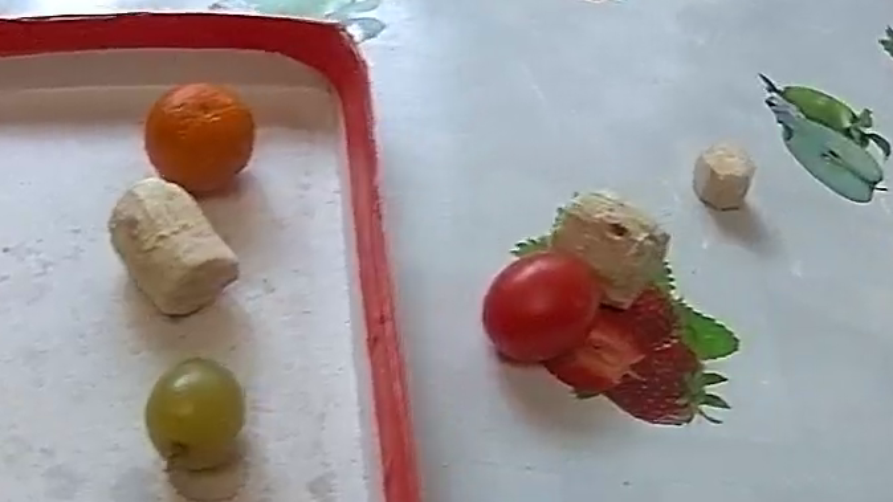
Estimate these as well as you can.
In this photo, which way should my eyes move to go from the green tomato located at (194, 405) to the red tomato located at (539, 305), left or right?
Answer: Right
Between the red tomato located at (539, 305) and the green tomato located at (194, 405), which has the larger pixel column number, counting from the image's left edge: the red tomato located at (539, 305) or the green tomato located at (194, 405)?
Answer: The red tomato
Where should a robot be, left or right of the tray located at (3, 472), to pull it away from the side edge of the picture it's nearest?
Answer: Right
